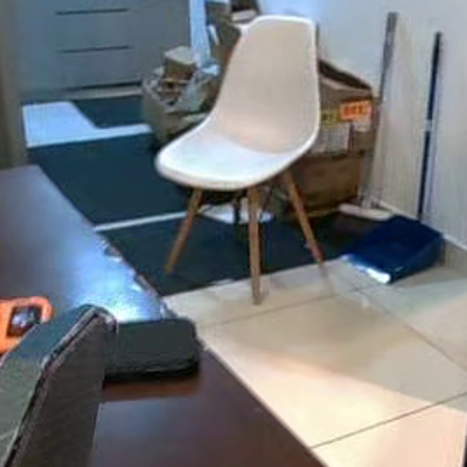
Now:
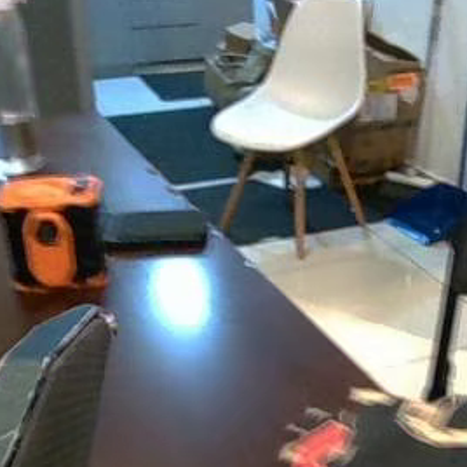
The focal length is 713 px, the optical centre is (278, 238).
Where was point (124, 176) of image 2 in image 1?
[72, 258]
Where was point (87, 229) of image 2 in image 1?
hidden
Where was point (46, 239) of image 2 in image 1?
out of view
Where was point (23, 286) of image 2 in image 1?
out of view
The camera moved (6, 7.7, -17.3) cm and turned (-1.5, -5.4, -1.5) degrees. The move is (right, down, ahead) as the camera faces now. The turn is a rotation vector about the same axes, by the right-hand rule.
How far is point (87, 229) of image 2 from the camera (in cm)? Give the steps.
In image 1: hidden, so can't triangulate
Depth: about 57.7 cm
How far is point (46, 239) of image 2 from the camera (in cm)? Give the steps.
In image 1: out of view, so can't triangulate
Depth: about 56.6 cm
